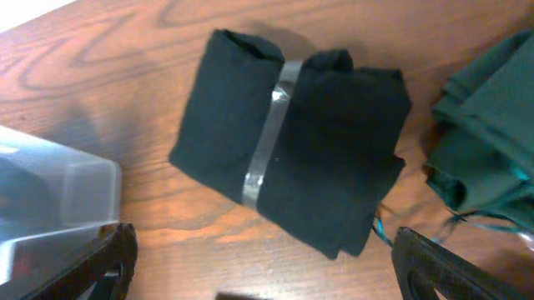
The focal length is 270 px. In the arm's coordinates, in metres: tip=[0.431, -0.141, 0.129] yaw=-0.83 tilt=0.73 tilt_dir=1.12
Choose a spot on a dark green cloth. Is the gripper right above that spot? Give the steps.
Dark green cloth: pixel (483, 142)
Going straight down, the gripper lands at: (311, 231)
Offset right in the picture ≈ 0.105 m
Offset up in the picture ≈ 0.053 m
Picture right, in the arm's axes = (cos(yaw), sin(yaw)) = (cos(-0.83), sin(-0.83)) = (0.675, -0.738)
Picture up, in the arm's axes = (-sin(yaw), cos(yaw)) = (0.738, 0.675)
Move = offset right * picture right + offset up * picture up = 0.105 * (0.675, -0.738) + 0.053 * (0.738, 0.675) = (0.110, -0.042) m
Target = tip + move = (0.431, -0.141) + (0.110, -0.042) = (0.541, -0.183) m
Distance to move = sqrt(0.110^2 + (-0.042)^2) = 0.118 m
Lined up (within 0.02 m)? 0.118 >= 0.02, so no
